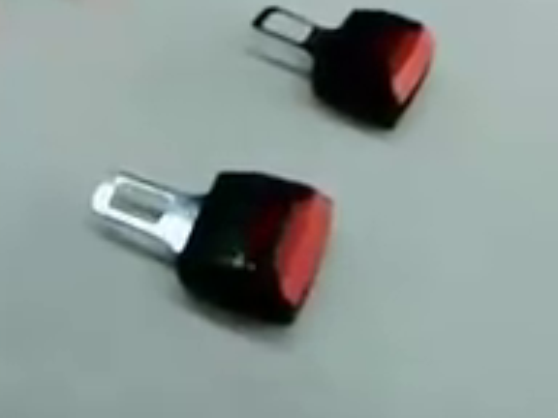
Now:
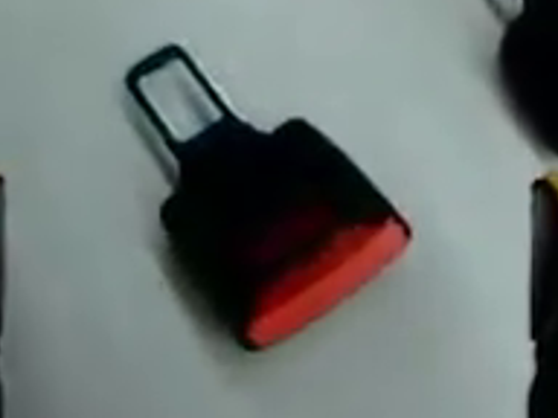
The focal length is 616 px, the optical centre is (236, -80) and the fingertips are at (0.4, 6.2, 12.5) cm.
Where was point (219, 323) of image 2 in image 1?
[249, 318]
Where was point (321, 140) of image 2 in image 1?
[245, 174]
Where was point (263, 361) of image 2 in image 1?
[295, 326]
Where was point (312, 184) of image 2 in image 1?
[252, 204]
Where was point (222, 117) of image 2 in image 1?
[175, 196]
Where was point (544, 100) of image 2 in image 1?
[355, 102]
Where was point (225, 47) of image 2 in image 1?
[135, 159]
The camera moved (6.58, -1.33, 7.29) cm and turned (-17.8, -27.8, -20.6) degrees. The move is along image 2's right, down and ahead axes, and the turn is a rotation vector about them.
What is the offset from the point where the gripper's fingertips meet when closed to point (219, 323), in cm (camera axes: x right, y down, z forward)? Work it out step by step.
Match in image 1: (249, 318)
Lens distortion: too large to triangulate
Depth ≈ 13.9 cm
Right of the camera ≈ -0.5 cm
Down from the camera ≈ 10.8 cm
Offset = (right, down, depth) - fingertips = (-0.5, 10.8, 13.9) - (0.4, 6.2, 12.5) = (-0.9, 4.6, 1.4) cm
Between the fingers? no
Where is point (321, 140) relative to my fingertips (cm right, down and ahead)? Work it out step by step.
Match in image 1: (245, 174)
Lens distortion: too large to triangulate
Depth ≈ 14.8 cm
Right of the camera ≈ 2.1 cm
Down from the camera ≈ 5.6 cm
Offset = (right, down, depth) - fingertips = (2.1, 5.6, 14.8) - (0.4, 6.2, 12.5) = (1.7, -0.6, 2.3) cm
Between the fingers? no
